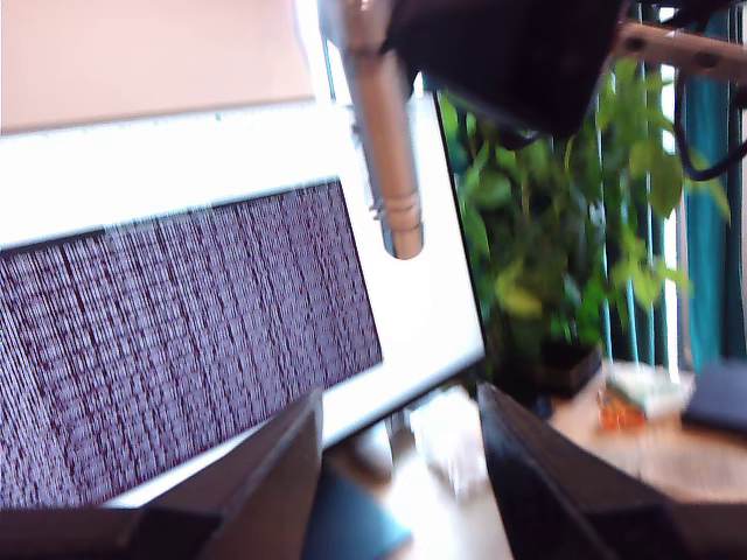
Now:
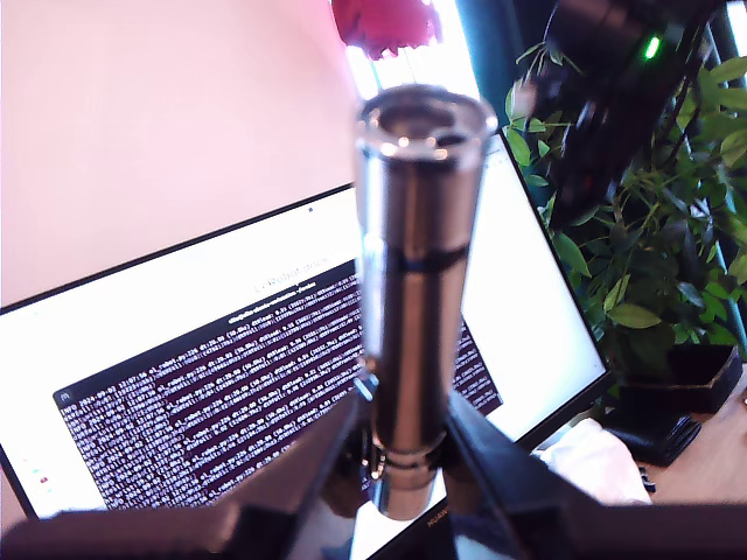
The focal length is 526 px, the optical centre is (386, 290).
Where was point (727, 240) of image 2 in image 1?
[613, 244]
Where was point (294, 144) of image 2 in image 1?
[212, 45]
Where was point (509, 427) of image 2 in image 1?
[385, 385]
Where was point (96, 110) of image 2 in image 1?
out of view
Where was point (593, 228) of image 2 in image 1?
[501, 211]
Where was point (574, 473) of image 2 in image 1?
[437, 435]
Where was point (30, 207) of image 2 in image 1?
out of view
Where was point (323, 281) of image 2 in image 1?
[219, 206]
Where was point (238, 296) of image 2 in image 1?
[117, 200]
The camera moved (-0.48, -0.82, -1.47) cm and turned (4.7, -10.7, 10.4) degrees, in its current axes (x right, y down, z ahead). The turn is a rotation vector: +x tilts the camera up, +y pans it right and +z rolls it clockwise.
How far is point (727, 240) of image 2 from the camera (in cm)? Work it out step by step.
In image 1: (613, 244)
Lens distortion: small
Without the rotation = (613, 244) rotated by (-4.7, 10.7, -10.4) degrees = (729, 231)
Disparity in y = 231 − 240 = -9 px, too small to triangulate
Estimated depth ≈ 72.8 cm
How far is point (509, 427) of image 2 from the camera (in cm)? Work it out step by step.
In image 1: (385, 385)
Lens distortion: small
Without the rotation = (385, 385) rotated by (-4.7, 10.7, -10.4) degrees = (507, 422)
Disparity in y = 422 − 427 = -5 px, too small to triangulate
Estimated depth ≈ 55.2 cm
